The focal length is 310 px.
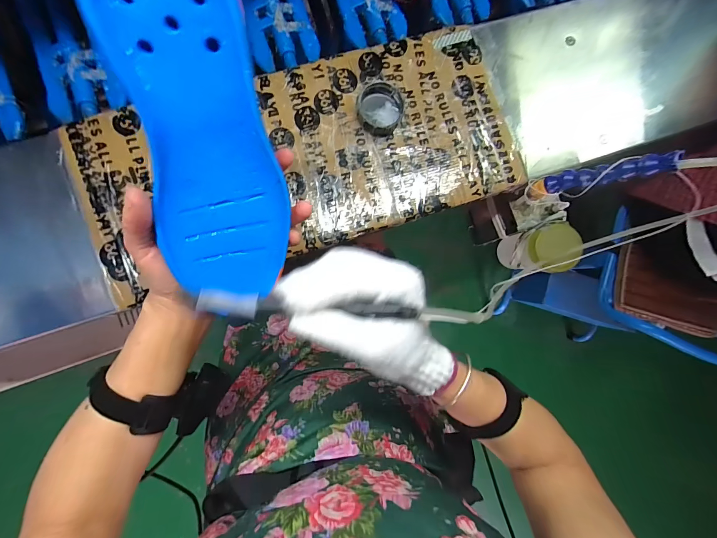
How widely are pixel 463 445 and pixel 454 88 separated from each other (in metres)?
0.477

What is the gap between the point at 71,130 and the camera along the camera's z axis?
15.25 inches

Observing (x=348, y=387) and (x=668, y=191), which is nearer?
(x=348, y=387)

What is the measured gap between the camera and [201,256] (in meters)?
0.246

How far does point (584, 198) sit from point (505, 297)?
42.0 centimetres

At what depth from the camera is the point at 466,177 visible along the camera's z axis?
1.425 ft

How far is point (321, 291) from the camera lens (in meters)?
0.206

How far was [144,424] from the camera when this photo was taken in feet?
0.899

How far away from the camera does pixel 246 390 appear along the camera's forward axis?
437 millimetres

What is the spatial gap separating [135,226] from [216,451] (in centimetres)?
32.3

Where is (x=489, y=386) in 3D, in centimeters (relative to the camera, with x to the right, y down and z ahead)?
(12.5, 11.2, 29.4)

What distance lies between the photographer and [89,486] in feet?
0.828

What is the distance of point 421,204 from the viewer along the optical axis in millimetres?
425

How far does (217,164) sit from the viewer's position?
0.725ft

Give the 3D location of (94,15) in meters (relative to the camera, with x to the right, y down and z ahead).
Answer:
(-0.135, -0.129, 0.158)

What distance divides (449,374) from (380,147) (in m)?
0.306

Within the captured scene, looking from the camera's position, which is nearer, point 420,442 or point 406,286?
point 406,286

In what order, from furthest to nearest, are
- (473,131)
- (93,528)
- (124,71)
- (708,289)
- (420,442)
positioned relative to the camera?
(708,289)
(473,131)
(420,442)
(93,528)
(124,71)

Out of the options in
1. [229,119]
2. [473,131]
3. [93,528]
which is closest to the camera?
[229,119]

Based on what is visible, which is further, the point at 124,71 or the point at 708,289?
the point at 708,289

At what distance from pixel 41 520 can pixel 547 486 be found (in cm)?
41.7

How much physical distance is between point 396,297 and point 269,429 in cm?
24.2

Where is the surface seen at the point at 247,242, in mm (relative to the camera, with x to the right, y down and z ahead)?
(-92, -22, 257)
